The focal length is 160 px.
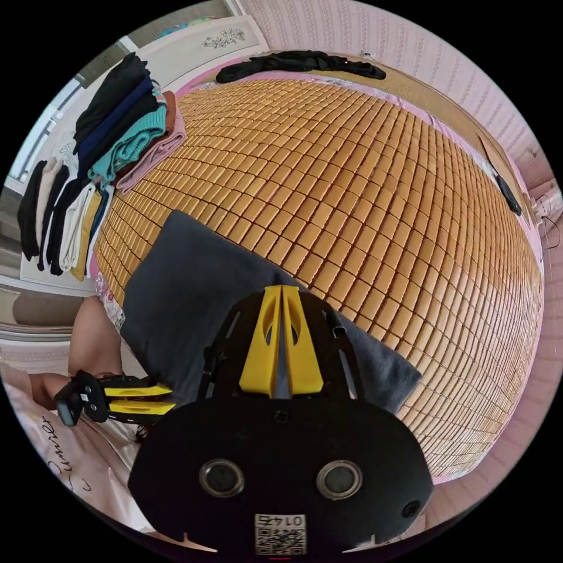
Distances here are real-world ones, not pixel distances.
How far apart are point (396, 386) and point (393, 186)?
0.28 metres

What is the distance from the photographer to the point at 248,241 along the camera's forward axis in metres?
0.21

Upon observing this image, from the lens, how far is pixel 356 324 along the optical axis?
0.18 metres

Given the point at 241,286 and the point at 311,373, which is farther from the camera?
the point at 241,286

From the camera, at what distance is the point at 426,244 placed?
173 mm

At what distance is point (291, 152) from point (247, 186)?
99 mm

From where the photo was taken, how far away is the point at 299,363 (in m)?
0.07

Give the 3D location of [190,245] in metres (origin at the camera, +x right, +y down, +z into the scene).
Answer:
(-0.131, -0.061, 0.212)

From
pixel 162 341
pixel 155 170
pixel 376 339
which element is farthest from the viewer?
pixel 155 170

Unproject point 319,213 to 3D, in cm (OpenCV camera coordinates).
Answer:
(5.1, -9.9, 20.4)

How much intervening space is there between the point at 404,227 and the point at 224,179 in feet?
0.95

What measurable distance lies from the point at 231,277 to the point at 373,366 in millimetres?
200

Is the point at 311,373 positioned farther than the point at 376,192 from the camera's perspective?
No

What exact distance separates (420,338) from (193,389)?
1.073ft

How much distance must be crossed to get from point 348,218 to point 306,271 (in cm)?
9.4

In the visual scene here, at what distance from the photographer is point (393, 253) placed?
0.18m

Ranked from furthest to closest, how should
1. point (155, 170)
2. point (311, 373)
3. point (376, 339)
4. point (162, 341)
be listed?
point (155, 170) → point (162, 341) → point (376, 339) → point (311, 373)

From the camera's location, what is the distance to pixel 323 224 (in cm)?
20.2

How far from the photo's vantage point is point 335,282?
191 mm

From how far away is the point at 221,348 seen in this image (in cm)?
7.2

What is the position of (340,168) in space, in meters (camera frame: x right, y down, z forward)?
(0.091, -0.185, 0.206)

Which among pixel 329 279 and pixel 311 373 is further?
pixel 329 279

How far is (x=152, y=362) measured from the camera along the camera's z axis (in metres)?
0.21
